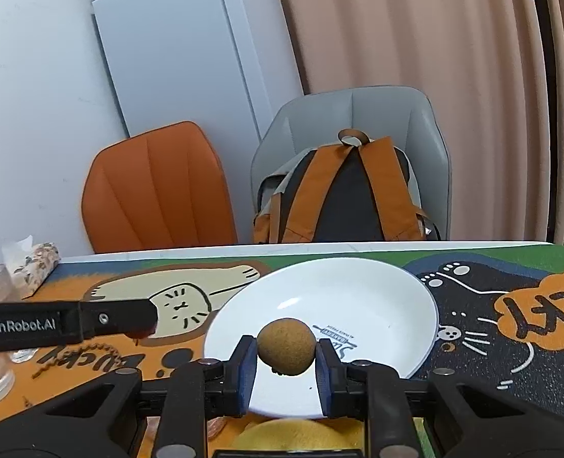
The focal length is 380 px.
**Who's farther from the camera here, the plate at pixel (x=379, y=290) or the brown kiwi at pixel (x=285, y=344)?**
plate

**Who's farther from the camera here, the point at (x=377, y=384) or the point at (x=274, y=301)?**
point at (x=274, y=301)

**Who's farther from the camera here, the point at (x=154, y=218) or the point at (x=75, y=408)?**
point at (x=154, y=218)

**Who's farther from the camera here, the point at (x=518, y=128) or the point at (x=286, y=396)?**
point at (x=518, y=128)

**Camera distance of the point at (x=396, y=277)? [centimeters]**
35.4

